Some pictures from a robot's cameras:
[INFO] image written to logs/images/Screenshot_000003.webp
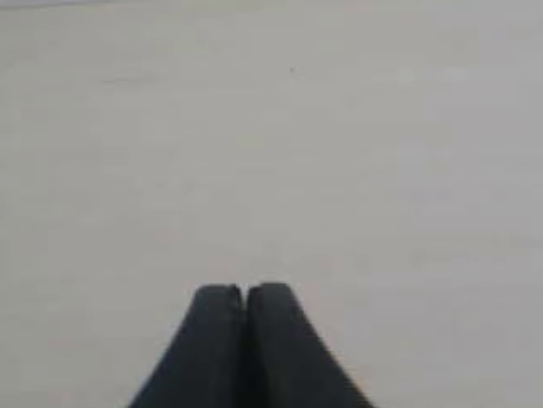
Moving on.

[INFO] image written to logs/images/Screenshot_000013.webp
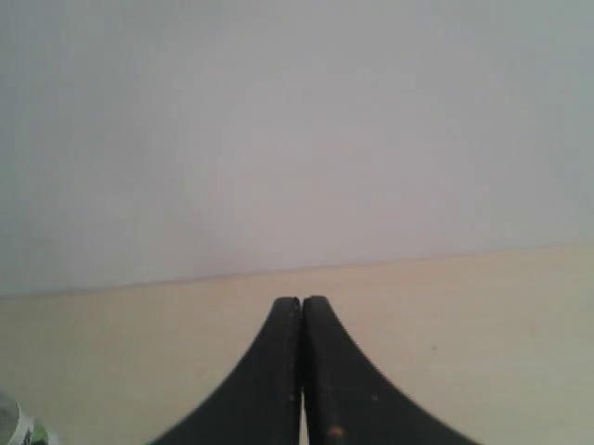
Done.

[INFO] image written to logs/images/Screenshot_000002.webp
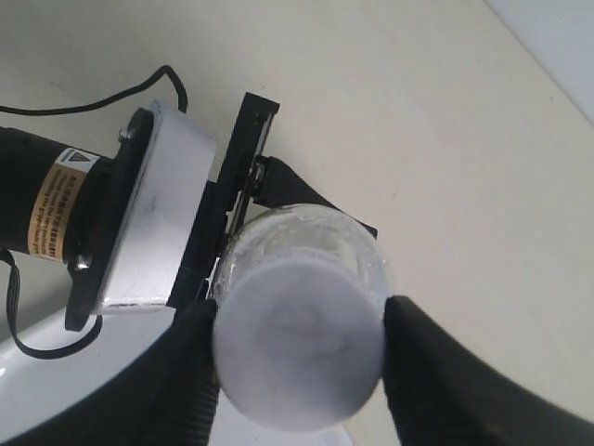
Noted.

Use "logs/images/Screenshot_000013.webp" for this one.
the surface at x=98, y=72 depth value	46.5 cm
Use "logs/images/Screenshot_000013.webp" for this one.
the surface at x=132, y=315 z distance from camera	68.1 cm
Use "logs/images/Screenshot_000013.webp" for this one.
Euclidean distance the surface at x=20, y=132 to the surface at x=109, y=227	17.0 cm
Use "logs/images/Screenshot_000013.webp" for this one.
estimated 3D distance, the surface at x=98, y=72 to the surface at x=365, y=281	43.2 cm
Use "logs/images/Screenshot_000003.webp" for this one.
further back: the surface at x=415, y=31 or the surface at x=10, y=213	The surface at x=415, y=31
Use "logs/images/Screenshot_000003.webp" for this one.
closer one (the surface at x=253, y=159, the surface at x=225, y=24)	The surface at x=253, y=159
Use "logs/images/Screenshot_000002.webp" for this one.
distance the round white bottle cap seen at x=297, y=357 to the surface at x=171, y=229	7.5 cm
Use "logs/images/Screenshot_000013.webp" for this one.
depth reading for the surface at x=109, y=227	64.1 cm
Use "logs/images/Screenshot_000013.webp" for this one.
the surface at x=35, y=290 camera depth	74.6 cm
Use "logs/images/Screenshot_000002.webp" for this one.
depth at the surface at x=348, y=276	10.3 cm
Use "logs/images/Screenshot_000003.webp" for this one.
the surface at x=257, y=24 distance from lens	62.7 cm
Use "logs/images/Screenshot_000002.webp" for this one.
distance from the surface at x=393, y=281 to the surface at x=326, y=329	24.6 cm
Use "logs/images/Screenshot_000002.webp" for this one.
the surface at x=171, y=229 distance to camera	15.9 cm
